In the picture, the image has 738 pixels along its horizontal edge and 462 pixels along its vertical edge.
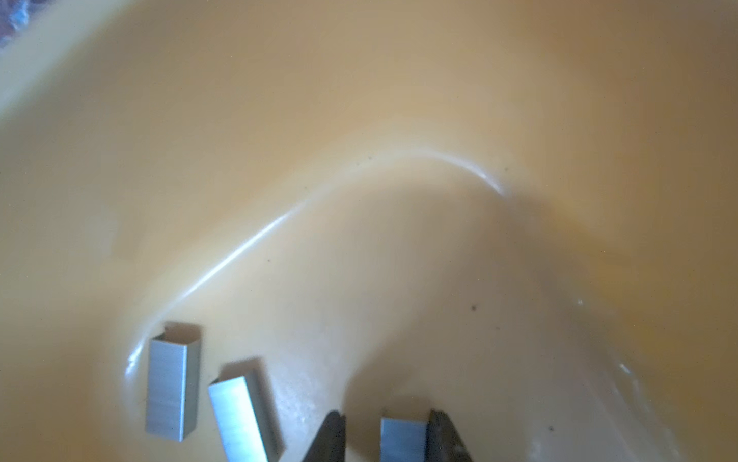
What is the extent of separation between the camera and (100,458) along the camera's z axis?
0.101m

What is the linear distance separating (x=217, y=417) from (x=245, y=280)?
0.037m

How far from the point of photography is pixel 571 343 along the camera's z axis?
0.088 metres

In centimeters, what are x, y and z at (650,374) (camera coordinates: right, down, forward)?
(6.8, 3.2, 8.0)

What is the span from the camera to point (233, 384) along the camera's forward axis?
0.325 ft

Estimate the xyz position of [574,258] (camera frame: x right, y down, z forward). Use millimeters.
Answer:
(51, 7, 84)

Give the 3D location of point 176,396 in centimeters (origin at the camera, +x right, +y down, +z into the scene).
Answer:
(-5.6, 4.6, 10.3)

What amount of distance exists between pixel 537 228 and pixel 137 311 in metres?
0.114

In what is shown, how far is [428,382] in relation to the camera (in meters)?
0.094

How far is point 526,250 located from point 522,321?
0.057ft

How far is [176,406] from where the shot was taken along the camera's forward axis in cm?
10.4

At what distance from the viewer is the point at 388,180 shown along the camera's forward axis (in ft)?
0.308

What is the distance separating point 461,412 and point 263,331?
60 mm

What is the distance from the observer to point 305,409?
0.332ft

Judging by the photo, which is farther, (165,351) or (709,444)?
(165,351)

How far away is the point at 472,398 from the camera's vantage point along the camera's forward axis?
0.303 feet

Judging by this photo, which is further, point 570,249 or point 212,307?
point 212,307

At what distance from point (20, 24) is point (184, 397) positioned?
0.412 feet

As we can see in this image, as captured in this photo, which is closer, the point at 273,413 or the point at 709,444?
the point at 709,444

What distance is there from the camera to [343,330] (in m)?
0.098
